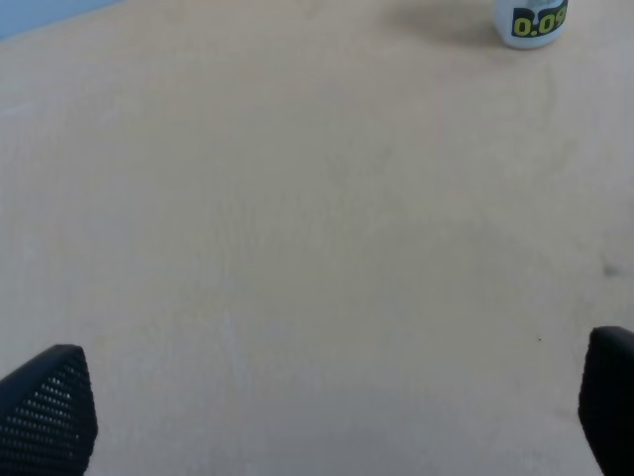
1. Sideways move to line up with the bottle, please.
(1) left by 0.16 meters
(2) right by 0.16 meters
(2) right by 0.16 meters
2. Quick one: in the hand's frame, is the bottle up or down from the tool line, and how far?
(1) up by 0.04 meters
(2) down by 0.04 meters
(1) up by 0.04 meters
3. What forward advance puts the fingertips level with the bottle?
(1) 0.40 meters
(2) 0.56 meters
(1) 0.40 meters
